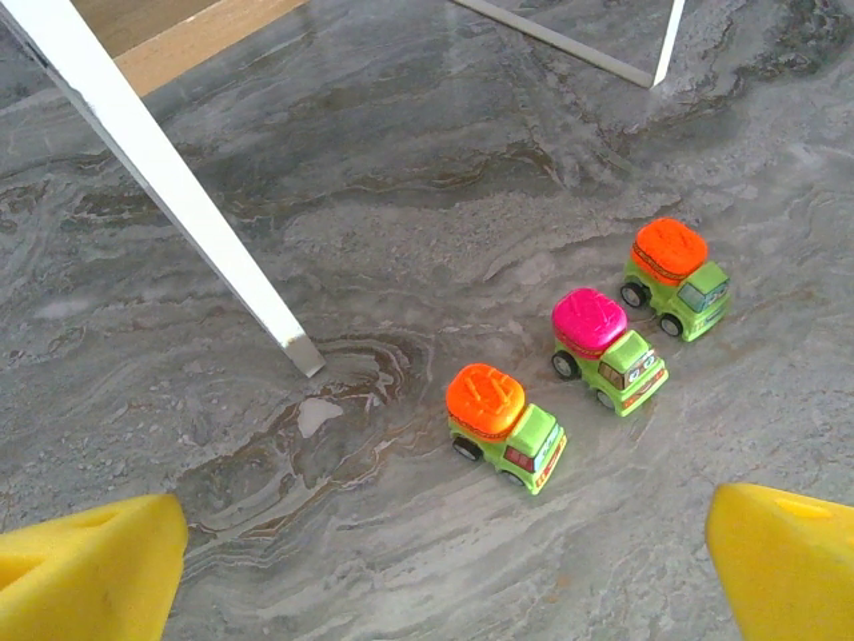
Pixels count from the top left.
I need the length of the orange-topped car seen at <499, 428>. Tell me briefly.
Roughly 0.052 m at its longest.
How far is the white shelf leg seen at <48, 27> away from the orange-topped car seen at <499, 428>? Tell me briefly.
My estimate is 0.174 m.
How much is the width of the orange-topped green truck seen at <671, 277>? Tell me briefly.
Just about 0.051 m.
